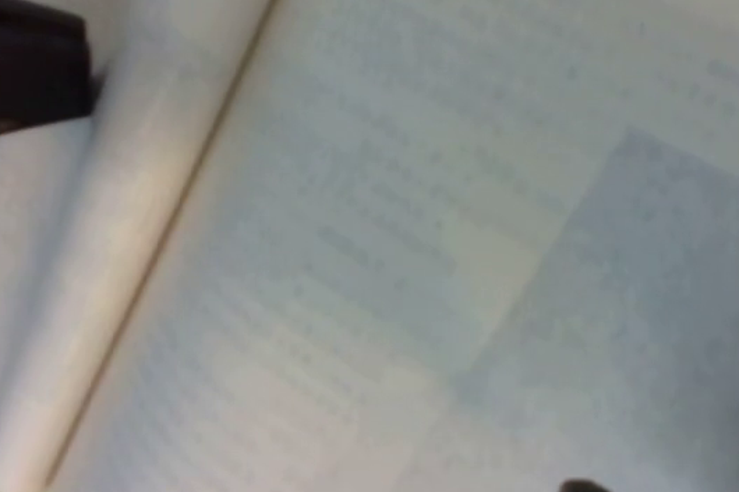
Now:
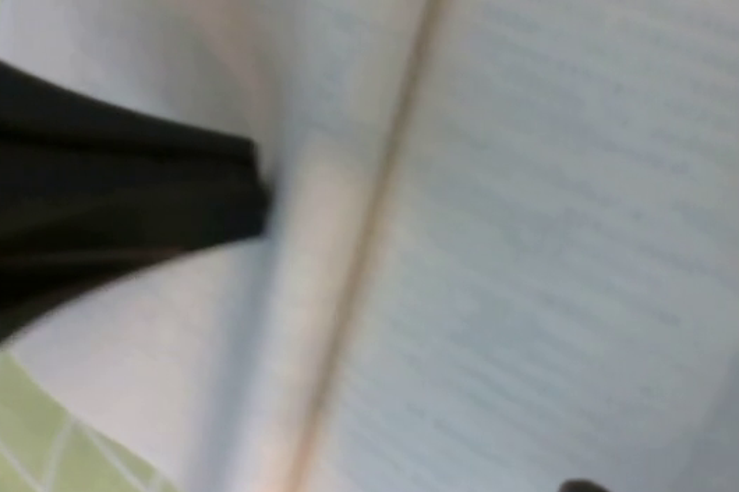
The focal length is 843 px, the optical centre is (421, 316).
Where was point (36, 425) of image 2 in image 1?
out of view
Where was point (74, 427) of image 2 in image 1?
out of view
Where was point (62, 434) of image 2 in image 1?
out of view
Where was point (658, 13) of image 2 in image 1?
out of view
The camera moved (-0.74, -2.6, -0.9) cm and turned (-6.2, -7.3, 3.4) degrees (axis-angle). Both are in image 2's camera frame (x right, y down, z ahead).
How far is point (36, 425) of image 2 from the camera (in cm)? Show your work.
Same point in image 1: out of view, so can't triangulate
Depth ~ 32.6 cm
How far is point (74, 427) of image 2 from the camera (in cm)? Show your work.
Same point in image 1: out of view, so can't triangulate
Depth ~ 31.2 cm
